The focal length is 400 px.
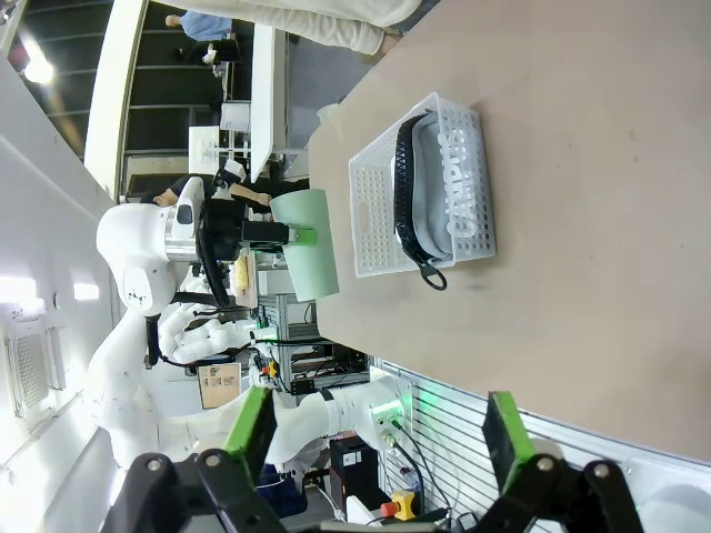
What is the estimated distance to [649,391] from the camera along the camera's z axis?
308mm

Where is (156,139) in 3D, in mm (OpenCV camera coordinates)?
(-2161, -1563, 4004)

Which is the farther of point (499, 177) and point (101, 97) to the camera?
point (101, 97)

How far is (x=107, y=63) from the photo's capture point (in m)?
3.544

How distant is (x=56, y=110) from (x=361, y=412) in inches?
188.50

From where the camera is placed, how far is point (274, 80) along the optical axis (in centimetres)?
153.8

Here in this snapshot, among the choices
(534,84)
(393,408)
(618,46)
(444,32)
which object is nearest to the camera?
(618,46)

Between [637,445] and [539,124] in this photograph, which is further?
[539,124]

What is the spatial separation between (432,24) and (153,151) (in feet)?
14.012

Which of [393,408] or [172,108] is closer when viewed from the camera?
[393,408]

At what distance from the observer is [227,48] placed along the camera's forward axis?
3.483 meters

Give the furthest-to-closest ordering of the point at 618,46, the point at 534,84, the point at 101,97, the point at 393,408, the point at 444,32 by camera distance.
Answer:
1. the point at 101,97
2. the point at 393,408
3. the point at 444,32
4. the point at 534,84
5. the point at 618,46

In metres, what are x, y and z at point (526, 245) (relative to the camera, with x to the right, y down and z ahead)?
(0.219, -0.041, 0.470)

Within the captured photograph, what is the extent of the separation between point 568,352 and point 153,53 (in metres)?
4.988

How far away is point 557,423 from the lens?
0.440 meters

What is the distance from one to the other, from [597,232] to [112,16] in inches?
207.69

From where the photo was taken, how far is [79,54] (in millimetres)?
3414

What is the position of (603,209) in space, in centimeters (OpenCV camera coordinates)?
(25.3, -6.9, 34.5)

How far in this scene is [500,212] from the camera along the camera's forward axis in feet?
1.661

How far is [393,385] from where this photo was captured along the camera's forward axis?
90.1 cm

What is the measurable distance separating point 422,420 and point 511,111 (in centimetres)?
65.3

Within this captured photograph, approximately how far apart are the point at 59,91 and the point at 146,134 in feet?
4.211

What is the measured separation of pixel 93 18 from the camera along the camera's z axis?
3362mm
